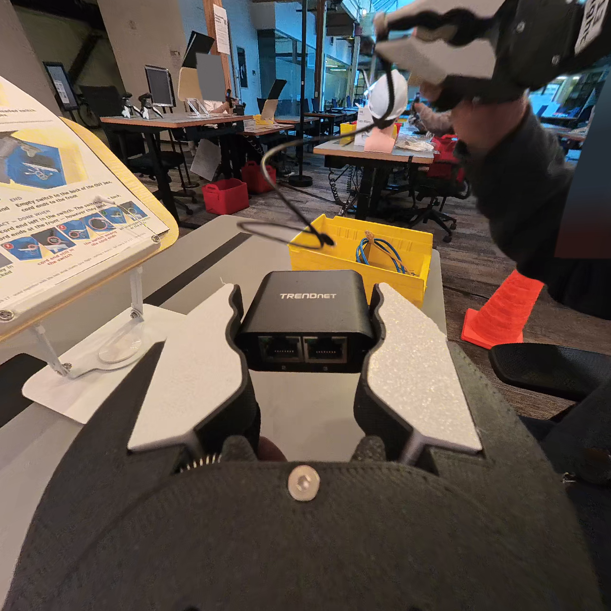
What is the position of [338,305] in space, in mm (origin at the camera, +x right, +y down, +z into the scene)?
(13, 0, 104)

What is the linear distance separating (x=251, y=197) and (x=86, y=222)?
3.30 metres

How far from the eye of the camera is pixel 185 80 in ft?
6.92

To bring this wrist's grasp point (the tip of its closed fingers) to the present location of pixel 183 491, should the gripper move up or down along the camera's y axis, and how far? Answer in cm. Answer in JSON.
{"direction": "down", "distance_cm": 4.5}

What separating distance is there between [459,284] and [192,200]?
297.1cm

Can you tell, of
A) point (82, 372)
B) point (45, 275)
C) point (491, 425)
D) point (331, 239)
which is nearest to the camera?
point (491, 425)

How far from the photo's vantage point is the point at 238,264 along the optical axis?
679mm

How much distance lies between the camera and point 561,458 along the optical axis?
0.889 feet

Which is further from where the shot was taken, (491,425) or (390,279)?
(390,279)

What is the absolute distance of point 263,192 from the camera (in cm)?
349.9

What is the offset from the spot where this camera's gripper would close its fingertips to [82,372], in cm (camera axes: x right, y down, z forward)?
(-34.9, 11.6, 25.7)

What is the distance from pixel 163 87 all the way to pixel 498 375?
3754 millimetres

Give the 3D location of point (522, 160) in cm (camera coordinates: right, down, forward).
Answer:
(24.0, -16.1, 28.3)

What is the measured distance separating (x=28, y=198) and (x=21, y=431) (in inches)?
11.74

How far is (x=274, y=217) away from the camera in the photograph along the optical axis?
9.193 feet

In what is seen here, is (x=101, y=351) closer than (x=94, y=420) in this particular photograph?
No

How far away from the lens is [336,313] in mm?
100

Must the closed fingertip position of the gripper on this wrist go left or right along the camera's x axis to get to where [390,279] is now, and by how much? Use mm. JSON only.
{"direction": "right", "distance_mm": 161}

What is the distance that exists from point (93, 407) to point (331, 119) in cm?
597.5

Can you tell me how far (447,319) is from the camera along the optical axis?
1.59 meters

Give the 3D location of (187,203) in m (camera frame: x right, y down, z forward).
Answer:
(-1.419, -1.220, 3.077)

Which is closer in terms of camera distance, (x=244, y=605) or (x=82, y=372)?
(x=244, y=605)

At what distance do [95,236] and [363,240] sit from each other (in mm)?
494

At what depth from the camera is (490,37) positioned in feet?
0.73

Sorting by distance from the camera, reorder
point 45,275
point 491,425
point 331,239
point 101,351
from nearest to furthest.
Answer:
point 491,425 → point 45,275 → point 101,351 → point 331,239

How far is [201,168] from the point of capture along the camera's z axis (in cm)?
336.2

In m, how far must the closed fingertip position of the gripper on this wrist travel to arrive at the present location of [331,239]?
0.57
